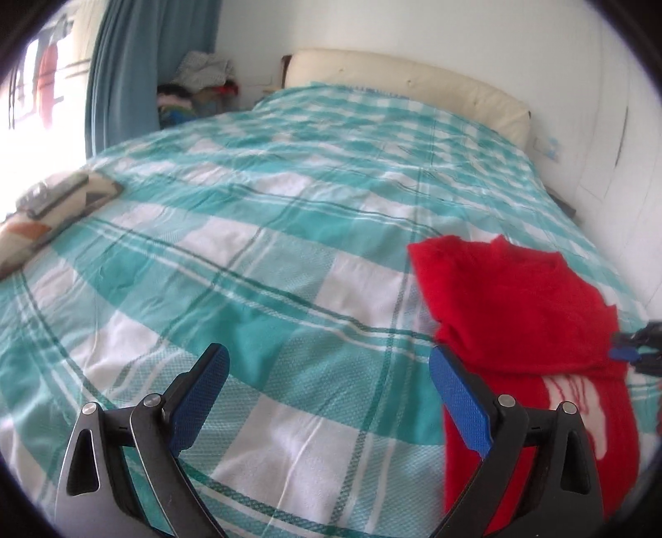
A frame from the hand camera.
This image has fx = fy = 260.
Distance of the spot at (449, 118) from the lens?
Answer:
1073 millimetres
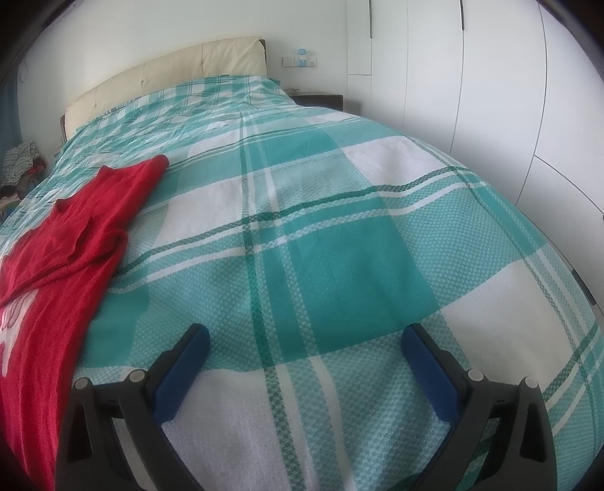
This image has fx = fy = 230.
Distance of the spot at (241, 190) from the lens?
Answer:
182 millimetres
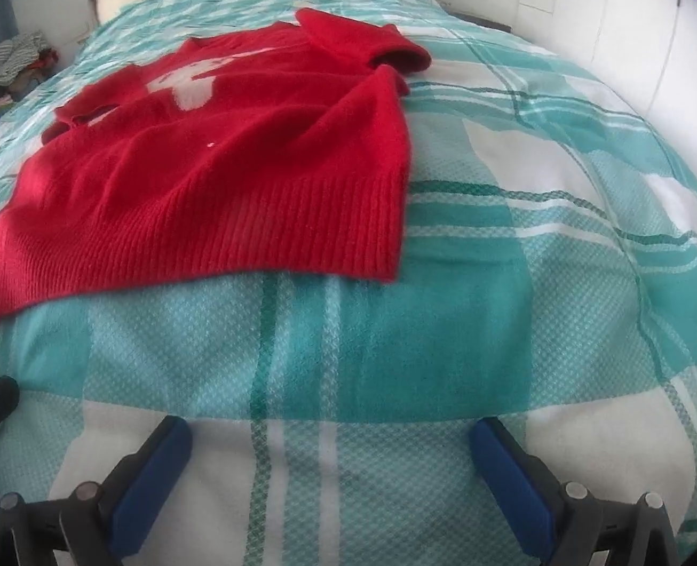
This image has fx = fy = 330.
Distance of the spot at (253, 66) from the lens?
Answer:
246 millimetres
